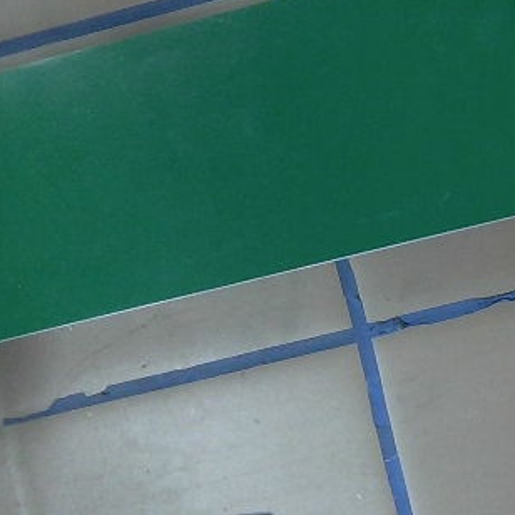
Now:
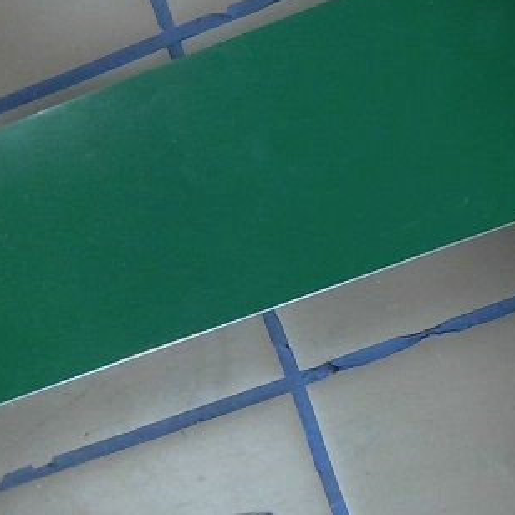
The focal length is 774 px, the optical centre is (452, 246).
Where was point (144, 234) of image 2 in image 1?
[243, 165]
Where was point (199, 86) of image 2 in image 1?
[314, 23]
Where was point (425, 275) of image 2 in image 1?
[503, 240]
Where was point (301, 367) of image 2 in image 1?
[370, 319]
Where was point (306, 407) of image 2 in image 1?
[370, 359]
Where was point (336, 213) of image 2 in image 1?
[439, 164]
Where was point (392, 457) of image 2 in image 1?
[451, 418]
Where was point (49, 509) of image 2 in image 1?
[97, 437]
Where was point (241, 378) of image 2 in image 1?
[308, 325]
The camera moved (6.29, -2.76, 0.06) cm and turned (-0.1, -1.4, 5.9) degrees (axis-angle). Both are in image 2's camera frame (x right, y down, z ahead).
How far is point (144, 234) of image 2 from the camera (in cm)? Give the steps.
Same point in image 1: (243, 165)
Lens distortion: small
Without the rotation = (243, 165) rotated by (0.1, 1.4, -5.9) degrees = (256, 185)
Shift in x = 256 − 144 = 112 px
Pixels from centre = 256 − 452 = -196 px
Depth = (focal length × move right − pixels from centre × move ahead) ÷ shift = (774 × 6.29 − (-196) × 0.06) ÷ 112 = (4868.46 − (-11.76)) ÷ 112 = 4880.22 ÷ 112 = 43.6 cm
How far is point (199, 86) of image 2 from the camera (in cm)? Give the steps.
Same point in image 1: (314, 23)
Lens distortion: small
Without the rotation = (314, 23) rotated by (0.1, 1.4, -5.9) degrees = (311, 37)
Shift in x = 311 − 199 = 112 px
Pixels from centre = 311 − 452 = -141 px
Depth = (focal length × move right − pixels from centre × move ahead) ÷ shift = (774 × 6.29 − (-141) × 0.06) ÷ 112 = (4868.46 − (-8.46)) ÷ 112 = 4876.92 ÷ 112 = 43.5 cm
